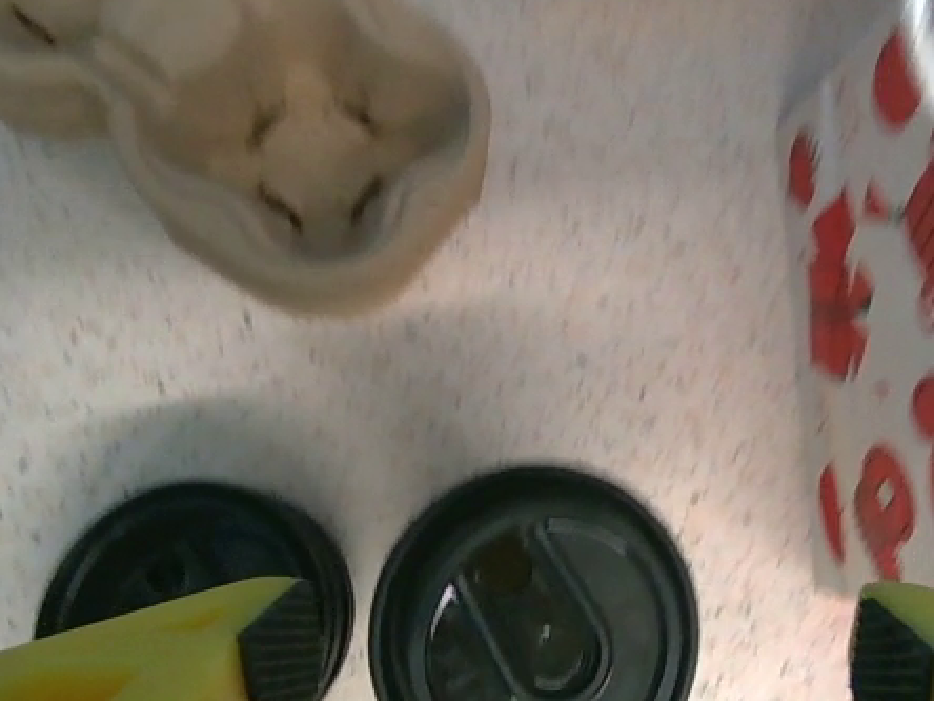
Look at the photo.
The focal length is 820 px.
1. In a straight line, how far is the round black lid at (x=531, y=634) from the fingertips?
~12 cm
